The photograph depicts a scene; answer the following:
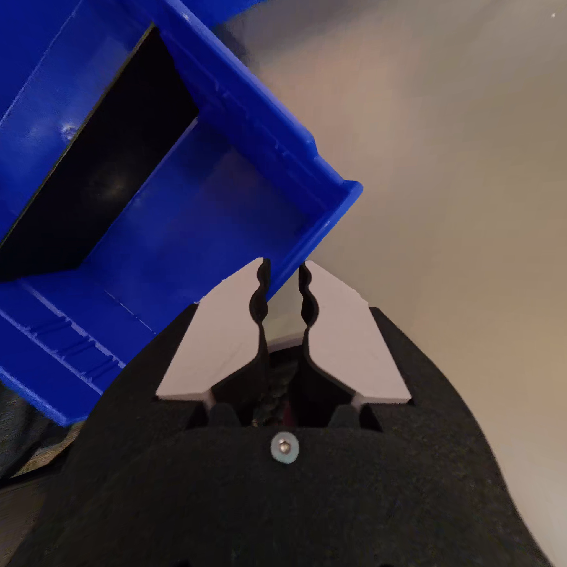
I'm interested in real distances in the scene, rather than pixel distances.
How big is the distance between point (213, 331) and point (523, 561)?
0.266 ft

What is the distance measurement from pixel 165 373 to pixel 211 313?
0.026 metres

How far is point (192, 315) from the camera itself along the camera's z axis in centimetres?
8.7

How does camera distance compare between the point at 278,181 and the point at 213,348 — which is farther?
the point at 278,181

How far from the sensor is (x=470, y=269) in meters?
0.220

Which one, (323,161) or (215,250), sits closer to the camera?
(323,161)

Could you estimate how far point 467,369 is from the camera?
23.3 centimetres

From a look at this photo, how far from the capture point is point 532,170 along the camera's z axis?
8.09 inches

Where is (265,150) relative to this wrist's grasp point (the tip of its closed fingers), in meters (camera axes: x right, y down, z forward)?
(-0.014, -0.080, 0.021)

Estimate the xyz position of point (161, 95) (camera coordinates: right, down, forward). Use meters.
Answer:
(-0.084, -0.130, 0.164)

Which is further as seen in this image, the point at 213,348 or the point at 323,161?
the point at 323,161

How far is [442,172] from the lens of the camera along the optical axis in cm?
20.9

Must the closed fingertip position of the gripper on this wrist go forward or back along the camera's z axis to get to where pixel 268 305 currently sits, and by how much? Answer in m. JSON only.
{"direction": "forward", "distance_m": 0.089}

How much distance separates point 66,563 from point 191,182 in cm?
22.5

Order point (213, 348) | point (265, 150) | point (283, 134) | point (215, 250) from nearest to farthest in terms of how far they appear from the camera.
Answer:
point (213, 348) < point (283, 134) < point (265, 150) < point (215, 250)

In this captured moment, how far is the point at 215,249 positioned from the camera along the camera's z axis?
0.221m

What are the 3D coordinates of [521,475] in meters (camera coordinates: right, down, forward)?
(0.247, 0.199, 0.247)

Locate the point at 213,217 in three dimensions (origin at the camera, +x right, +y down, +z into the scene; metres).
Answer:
(-0.064, -0.060, 0.216)

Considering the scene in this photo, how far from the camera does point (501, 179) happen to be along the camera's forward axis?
20.8 cm

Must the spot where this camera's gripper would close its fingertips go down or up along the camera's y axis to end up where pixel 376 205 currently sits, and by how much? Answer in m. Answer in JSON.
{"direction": "up", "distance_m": 0.059}

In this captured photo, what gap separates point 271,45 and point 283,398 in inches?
12.14

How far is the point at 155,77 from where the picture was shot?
0.152 metres

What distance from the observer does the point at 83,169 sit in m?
0.157

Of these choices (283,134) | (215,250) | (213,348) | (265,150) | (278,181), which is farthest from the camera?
(215,250)

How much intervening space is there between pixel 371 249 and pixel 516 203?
0.131m

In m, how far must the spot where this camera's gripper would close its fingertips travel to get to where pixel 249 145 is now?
0.101
